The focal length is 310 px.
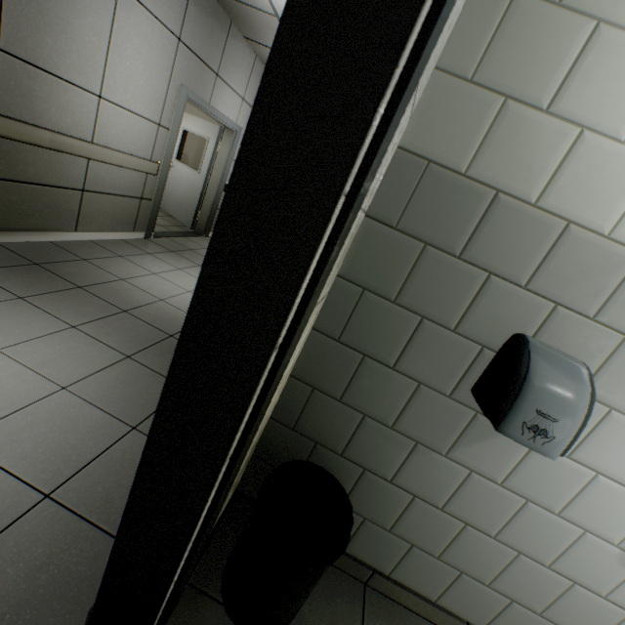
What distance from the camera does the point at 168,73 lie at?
3.92 metres

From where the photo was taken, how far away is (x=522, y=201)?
1.05 meters

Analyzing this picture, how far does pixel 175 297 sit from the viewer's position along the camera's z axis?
3521mm

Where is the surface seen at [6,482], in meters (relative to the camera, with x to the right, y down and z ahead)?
(-1.31, 0.73, 1.34)

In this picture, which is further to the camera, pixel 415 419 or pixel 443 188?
pixel 415 419

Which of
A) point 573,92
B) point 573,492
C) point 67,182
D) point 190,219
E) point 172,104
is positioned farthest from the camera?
point 190,219

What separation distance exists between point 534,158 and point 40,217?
4.28 meters

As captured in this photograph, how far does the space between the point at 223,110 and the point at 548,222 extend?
18.5 ft

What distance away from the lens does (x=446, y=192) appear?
3.59 ft

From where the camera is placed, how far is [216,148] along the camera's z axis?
19.5 ft

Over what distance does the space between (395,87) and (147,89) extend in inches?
177

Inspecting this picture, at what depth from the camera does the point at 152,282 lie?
11.9ft

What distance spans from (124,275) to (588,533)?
412cm

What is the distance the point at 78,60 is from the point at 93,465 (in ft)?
11.9

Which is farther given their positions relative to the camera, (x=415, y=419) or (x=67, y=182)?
(x=67, y=182)

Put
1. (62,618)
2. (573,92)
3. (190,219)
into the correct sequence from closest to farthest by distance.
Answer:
(573,92)
(62,618)
(190,219)

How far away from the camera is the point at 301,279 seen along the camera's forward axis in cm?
59

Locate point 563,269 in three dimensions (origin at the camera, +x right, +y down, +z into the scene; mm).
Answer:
(864, -149, 1074)

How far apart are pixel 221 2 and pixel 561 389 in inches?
220

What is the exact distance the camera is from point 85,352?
7.25 ft

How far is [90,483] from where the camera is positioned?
1.47m

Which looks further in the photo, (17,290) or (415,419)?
(17,290)

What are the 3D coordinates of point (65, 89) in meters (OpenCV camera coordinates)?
(-2.34, -2.12, 2.97)
